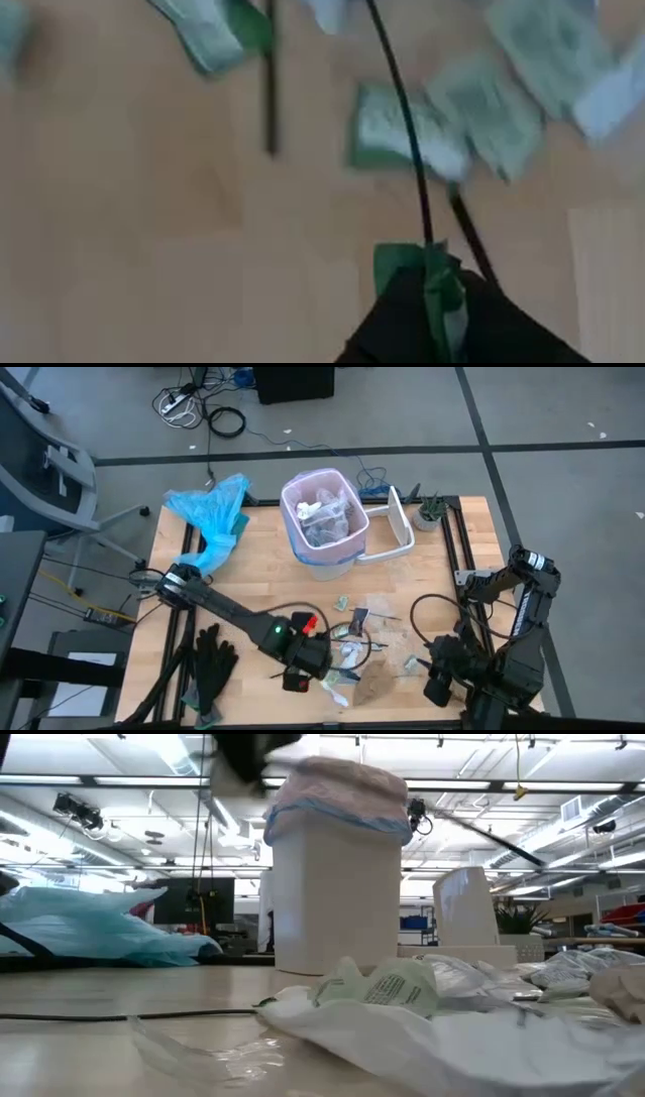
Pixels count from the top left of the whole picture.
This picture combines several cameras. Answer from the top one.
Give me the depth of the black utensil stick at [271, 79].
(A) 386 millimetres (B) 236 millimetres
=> (B) 236 millimetres
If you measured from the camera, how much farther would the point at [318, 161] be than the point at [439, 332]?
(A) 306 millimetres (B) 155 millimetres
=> (B) 155 millimetres
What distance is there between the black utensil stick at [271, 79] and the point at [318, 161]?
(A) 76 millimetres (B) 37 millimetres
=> (B) 37 millimetres
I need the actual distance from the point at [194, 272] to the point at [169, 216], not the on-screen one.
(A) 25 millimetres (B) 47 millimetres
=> (A) 25 millimetres
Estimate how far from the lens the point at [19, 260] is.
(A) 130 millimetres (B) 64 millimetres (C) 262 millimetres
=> (C) 262 millimetres
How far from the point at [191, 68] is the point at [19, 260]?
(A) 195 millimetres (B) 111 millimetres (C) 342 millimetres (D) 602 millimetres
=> (B) 111 millimetres
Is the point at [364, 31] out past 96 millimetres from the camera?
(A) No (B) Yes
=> (B) Yes
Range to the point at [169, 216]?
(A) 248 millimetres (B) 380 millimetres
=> (A) 248 millimetres
